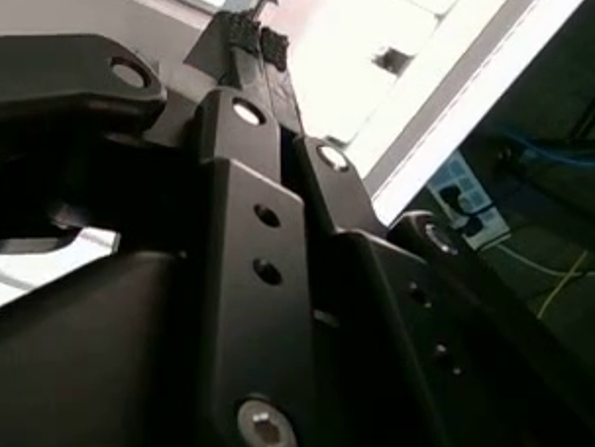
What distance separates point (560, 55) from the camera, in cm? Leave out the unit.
122.7

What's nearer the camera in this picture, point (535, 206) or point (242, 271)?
point (242, 271)

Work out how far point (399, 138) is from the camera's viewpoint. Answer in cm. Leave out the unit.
29.4

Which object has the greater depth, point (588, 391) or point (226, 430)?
point (588, 391)

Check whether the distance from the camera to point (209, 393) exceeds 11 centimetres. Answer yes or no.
No

